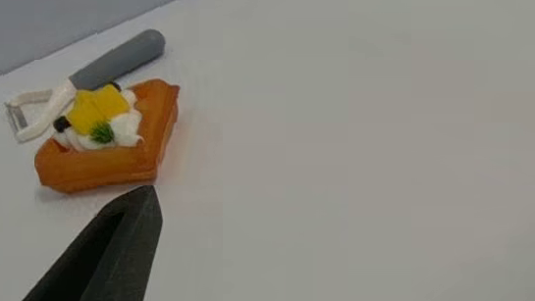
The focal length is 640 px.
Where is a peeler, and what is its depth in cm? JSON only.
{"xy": [140, 49], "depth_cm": 53.8}
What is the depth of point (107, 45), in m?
0.59
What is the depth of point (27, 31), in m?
0.58
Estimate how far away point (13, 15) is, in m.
0.57
